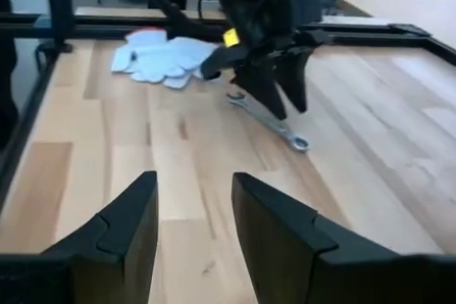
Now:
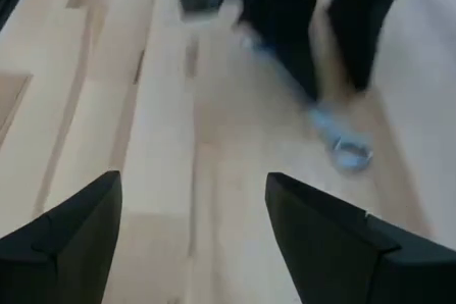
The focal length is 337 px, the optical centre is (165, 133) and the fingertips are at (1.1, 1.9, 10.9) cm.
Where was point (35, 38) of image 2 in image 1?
[67, 118]
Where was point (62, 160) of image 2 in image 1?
[113, 194]
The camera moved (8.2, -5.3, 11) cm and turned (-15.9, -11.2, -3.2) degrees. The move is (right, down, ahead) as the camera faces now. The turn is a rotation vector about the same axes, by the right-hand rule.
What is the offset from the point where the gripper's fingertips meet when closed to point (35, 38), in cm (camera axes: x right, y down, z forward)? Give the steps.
In image 1: (67, 118)
Lens distortion: small
Without the rotation = (67, 118) rotated by (15.9, 11.2, 3.2) degrees = (136, 19)
Shift in x = 136 − 35 = 101 px
Pixels from centre = 136 − 165 = -29 px
Depth = (focal length × move right − pixels from centre × move ahead) / shift = (337 × 8.2 − (-29) × 11) / 101 = (2763.4 − (-319)) / 101 = 3082.4 / 101 = 30.5 cm
Right of the camera ≈ -11.9 cm
Down from the camera ≈ -8.7 cm
From the fingertips = (right, down, depth) − fingertips = (-11.9, -8.7, 30.5) − (1.1, 1.9, 10.9) = (-13.0, -10.6, 19.6) cm
Between the fingers? no
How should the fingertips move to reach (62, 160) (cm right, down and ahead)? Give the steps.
In image 1: (113, 194)
Lens distortion: small
Without the rotation = (113, 194) rotated by (15.9, 11.2, 3.2) degrees = (179, 98)
Shift in x = 179 − 62 = 117 px
Pixels from centre = 179 − 165 = 14 px
Depth = (focal length × move right − pixels from centre × move ahead) / shift = (337 × 8.2 − 14 × 11) / 117 = (2763.4 − 154) / 117 = 2609.4 / 117 = 22.3 cm
Right of the camera = (x − centre x) × depth / focal length = (62 − 165) × 22.3 / 337 = -6.8 cm
Down from the camera = (y − centre y) × depth / focal length = (160 − 133) × 22.3 / 337 = 1.8 cm
From the fingertips = (right, down, depth) − fingertips = (-6.8, 1.8, 22.3) − (1.1, 1.9, 10.9) = (-7.9, -0.1, 11.4) cm
Between the fingers? no
